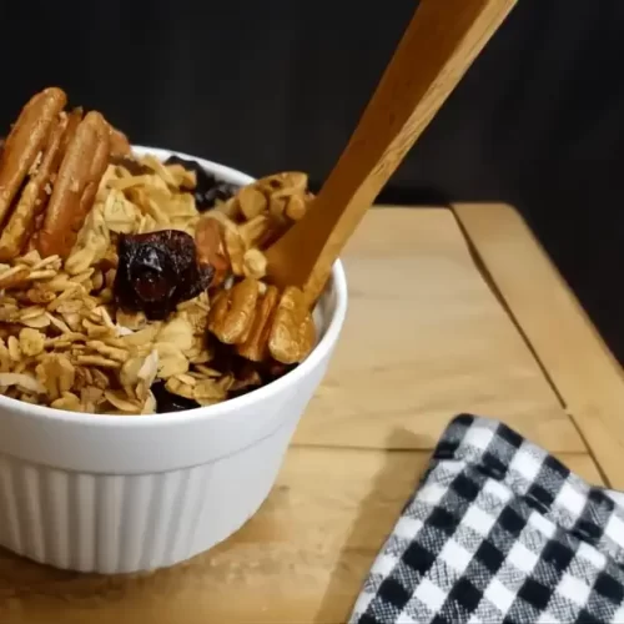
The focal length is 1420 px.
Work out how far the pecan half near x=291, y=328 is from the spot at x=209, y=46. No need to be exact. Don't use digits.
Six inches
Does the spot at x=345, y=448 appear closer to the camera than the dried cranberry near x=157, y=272 in this picture?
No
Looking at this photo, would you say the toasted pecan near x=75, y=186 is nearer to the camera than the spot at x=437, y=260?
Yes
please estimate depth for the pecan half near x=291, y=328
No need to be exact. Don't use digits.
Eleven inches
